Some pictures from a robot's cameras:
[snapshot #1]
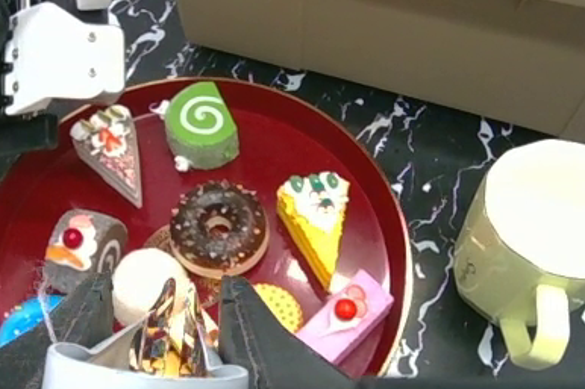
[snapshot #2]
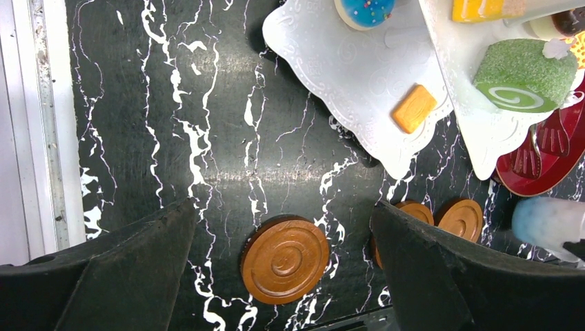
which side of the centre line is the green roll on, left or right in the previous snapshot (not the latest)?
Left
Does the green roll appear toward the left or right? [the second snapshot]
Right
